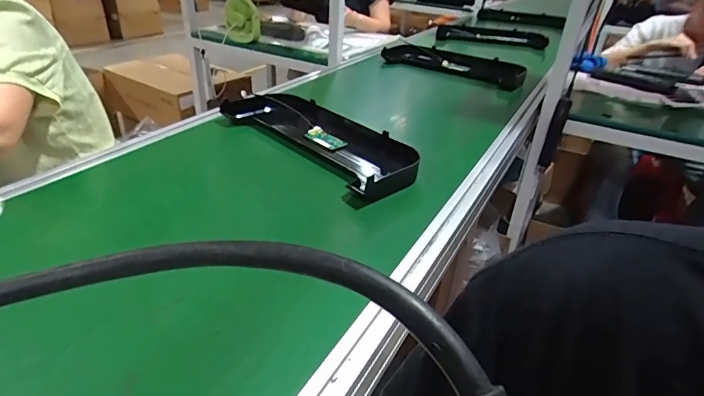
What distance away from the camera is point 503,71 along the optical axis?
4.793 ft

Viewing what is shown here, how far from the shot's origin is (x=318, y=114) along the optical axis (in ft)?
3.415

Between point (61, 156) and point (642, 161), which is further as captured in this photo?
point (642, 161)

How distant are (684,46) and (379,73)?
1.052 m

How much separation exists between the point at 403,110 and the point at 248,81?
1233mm

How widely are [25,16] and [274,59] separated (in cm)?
98.3

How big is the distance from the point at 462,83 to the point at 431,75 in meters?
0.112

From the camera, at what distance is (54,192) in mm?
735

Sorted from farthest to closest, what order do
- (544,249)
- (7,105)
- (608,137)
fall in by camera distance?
(608,137)
(7,105)
(544,249)

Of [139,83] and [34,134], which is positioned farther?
[139,83]

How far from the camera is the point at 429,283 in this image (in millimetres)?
660

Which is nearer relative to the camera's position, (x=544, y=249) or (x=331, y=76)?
(x=544, y=249)

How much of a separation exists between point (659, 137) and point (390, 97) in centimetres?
80.6

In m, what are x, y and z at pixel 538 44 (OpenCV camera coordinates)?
(0.859, -0.705, 2.019)

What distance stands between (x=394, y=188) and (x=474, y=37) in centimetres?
157.4

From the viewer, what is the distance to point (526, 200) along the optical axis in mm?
1405

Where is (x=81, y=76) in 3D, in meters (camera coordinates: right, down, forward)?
(-0.586, -0.264, 0.951)

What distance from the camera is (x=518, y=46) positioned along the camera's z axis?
6.532ft

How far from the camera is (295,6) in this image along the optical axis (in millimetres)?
2003

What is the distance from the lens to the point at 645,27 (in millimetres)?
1718

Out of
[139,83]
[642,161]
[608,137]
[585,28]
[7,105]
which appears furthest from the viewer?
[139,83]

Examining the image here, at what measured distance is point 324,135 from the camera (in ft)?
3.190

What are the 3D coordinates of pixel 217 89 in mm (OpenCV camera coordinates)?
(-682, -551, 2224)
